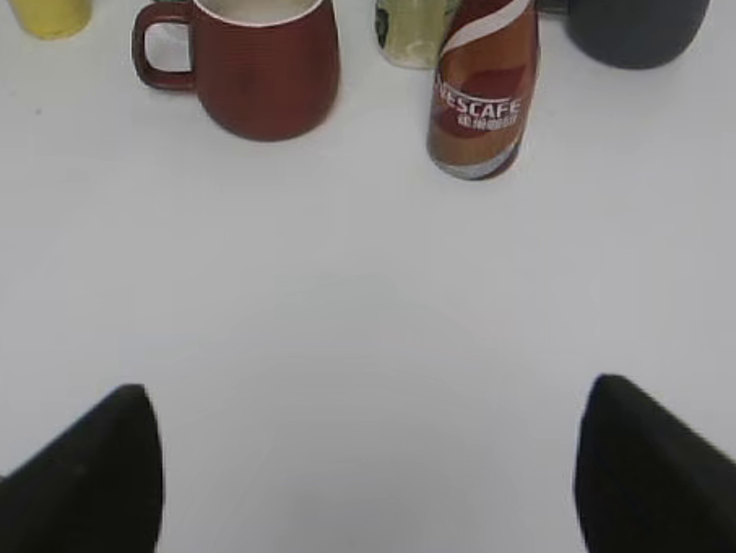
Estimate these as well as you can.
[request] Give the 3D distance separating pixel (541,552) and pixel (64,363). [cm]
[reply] 24.6 cm
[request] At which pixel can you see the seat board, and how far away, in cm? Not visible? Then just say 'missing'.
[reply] missing
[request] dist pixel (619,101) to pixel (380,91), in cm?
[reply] 15.5 cm
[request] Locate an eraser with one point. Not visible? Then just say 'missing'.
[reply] missing
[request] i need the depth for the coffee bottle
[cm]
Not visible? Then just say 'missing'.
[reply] 41.8 cm
